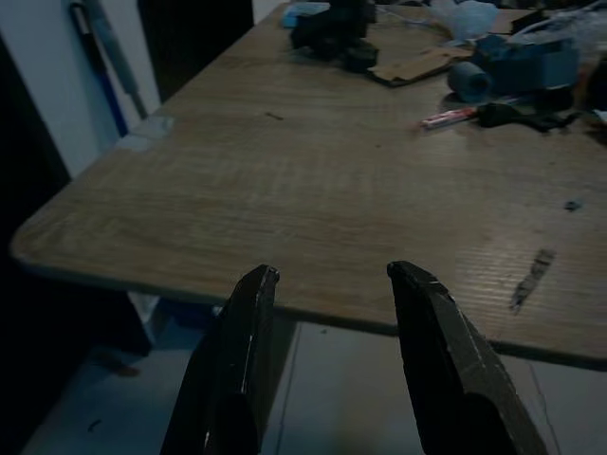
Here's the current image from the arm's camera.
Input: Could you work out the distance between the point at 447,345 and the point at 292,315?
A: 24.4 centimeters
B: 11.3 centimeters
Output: B
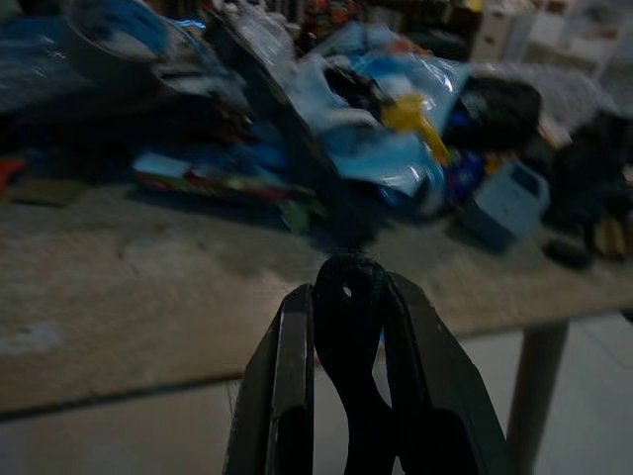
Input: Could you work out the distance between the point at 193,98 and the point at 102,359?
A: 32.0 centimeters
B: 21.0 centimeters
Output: B
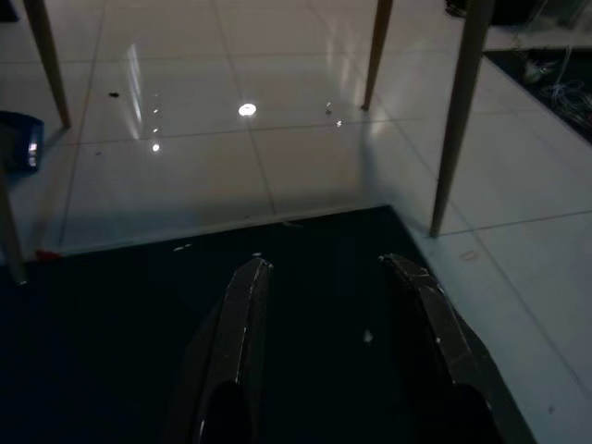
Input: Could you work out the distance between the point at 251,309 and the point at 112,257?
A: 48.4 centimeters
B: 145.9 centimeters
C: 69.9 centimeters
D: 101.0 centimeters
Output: D
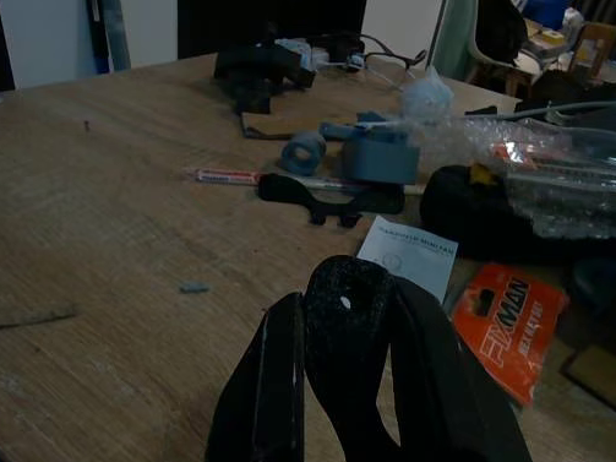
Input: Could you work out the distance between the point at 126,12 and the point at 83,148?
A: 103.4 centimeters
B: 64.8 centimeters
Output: B
